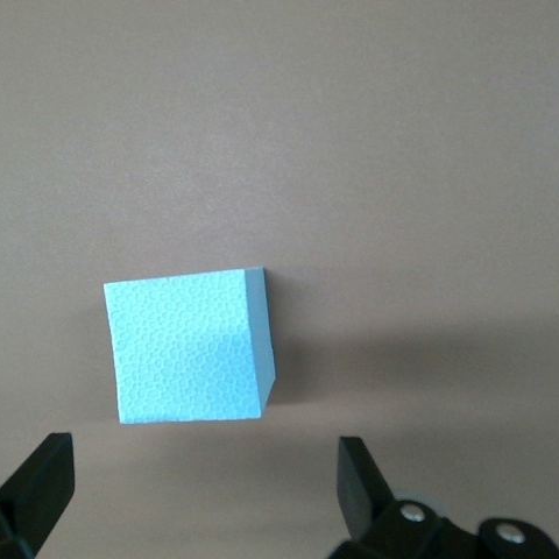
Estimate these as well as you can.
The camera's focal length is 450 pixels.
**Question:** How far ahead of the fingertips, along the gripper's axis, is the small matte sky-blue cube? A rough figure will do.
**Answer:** The small matte sky-blue cube is 2 centimeters ahead.

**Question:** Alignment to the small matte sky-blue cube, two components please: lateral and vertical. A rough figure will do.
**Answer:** The offset is 1 centimeter left and 4 centimeters up.

